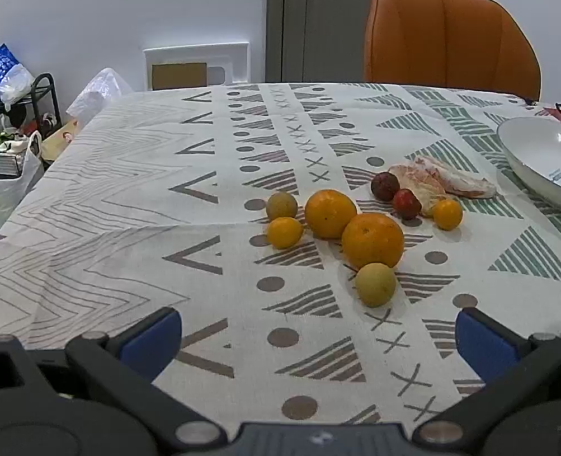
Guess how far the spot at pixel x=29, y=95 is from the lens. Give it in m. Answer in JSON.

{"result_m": 1.577}

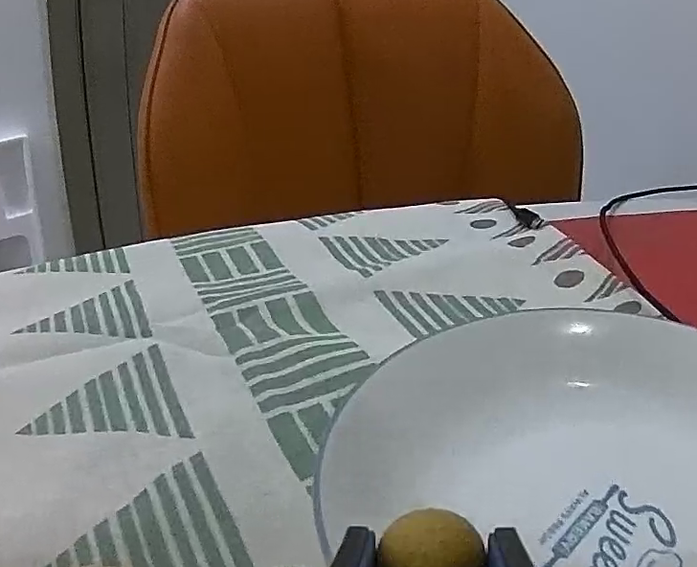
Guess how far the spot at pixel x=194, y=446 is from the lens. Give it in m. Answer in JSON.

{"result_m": 0.272}

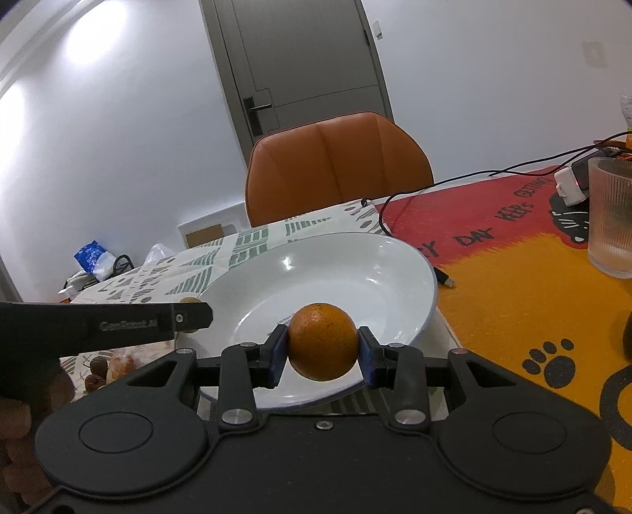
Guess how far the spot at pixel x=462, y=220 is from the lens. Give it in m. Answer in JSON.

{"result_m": 0.361}

